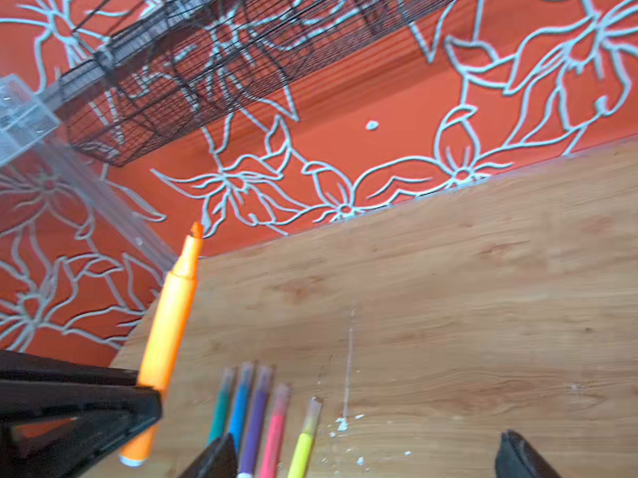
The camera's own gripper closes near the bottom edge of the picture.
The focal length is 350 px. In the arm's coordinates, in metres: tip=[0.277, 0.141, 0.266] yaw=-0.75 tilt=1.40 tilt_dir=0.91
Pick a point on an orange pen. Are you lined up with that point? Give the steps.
Orange pen: pixel (167, 338)
Spot straight below the gripper: below the picture
Gap right in the picture: about -0.109 m
Gap up in the picture: about 0.073 m
Picture right, in the arm's axes = (cos(yaw), sin(yaw)) = (cos(-0.75), sin(-0.75)) = (0.732, -0.682)
Picture up, in the arm's axes = (-sin(yaw), cos(yaw)) = (0.682, 0.732)
Move = gap right * picture right + gap up * picture up = -0.109 * (0.732, -0.682) + 0.073 * (0.682, 0.732) = (-0.030, 0.128) m
Goal = tip + move = (0.277, 0.141) + (-0.030, 0.128) = (0.247, 0.269) m
Length of the move = sqrt((-0.030)^2 + 0.128^2) = 0.131 m
Lined up (within 0.02 m)? 0.131 >= 0.02, so no
